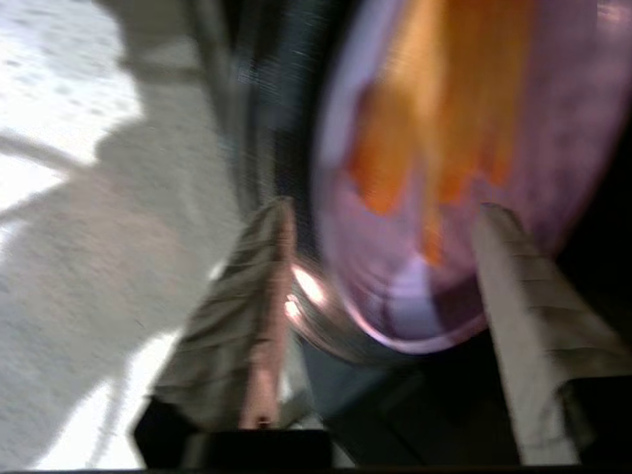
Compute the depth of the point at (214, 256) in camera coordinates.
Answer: 21.8 cm
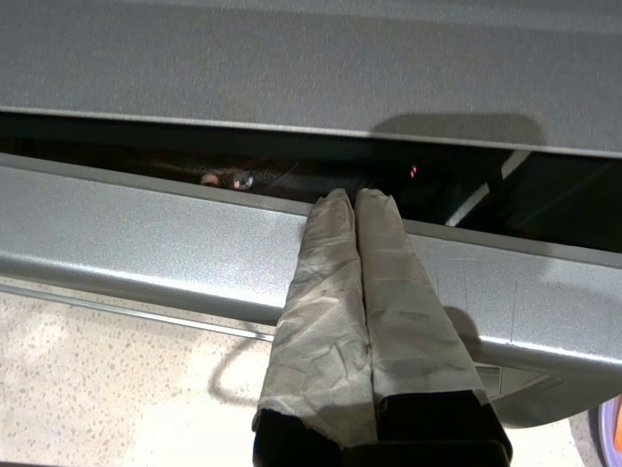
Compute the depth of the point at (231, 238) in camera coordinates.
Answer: 12.4 cm
